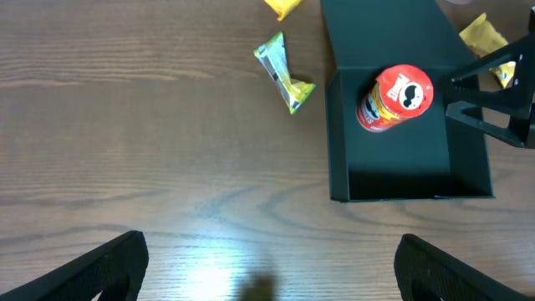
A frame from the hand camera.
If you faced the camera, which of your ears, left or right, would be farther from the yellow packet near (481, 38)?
right
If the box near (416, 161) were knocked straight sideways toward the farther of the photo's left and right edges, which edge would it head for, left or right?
left
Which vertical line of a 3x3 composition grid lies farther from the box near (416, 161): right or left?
left
